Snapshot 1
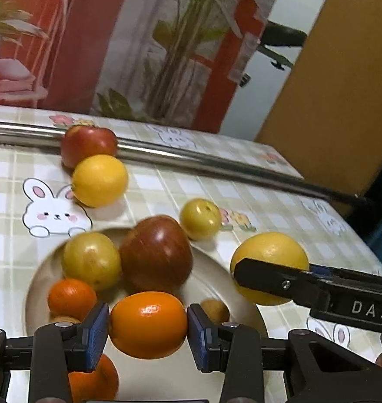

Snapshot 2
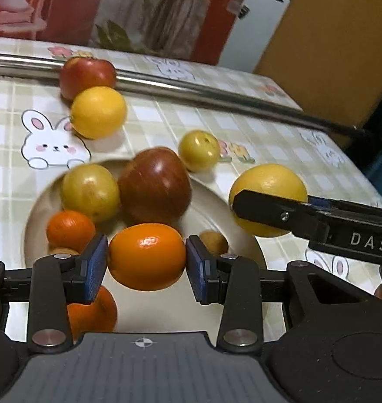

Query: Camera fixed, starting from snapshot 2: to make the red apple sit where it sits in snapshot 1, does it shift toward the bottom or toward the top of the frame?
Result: toward the bottom
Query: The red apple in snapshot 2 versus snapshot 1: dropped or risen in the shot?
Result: risen
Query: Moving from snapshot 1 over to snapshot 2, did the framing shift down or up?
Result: down
